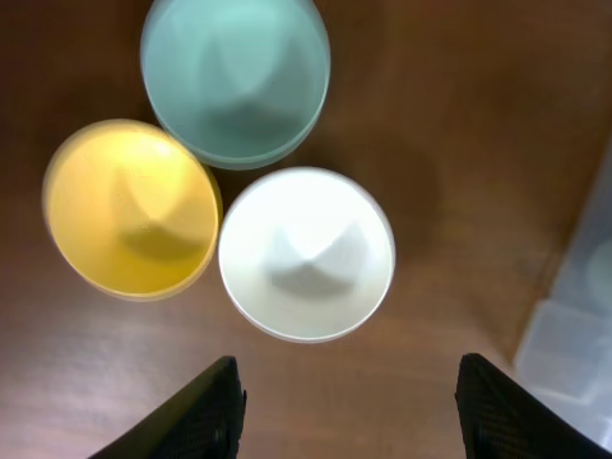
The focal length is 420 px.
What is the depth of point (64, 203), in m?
0.28
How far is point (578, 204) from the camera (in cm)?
31.2
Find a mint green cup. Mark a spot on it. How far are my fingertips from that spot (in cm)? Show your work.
Where the fingertips would meet: at (351, 377), depth ≈ 9.5 cm
Mint green cup: at (235, 52), depth ≈ 29.7 cm
Ahead = object depth − fingertip depth = 29.7 − 9.5 = 20.2 cm
Right of the fingertips ≈ -8.6 cm
Down from the fingertips ≈ -16.2 cm
Total distance = √(ahead² + right² + down²) = √(20.2² + (-8.6)² + (-16.2)²) = 27.3 cm
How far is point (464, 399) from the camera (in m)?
0.09
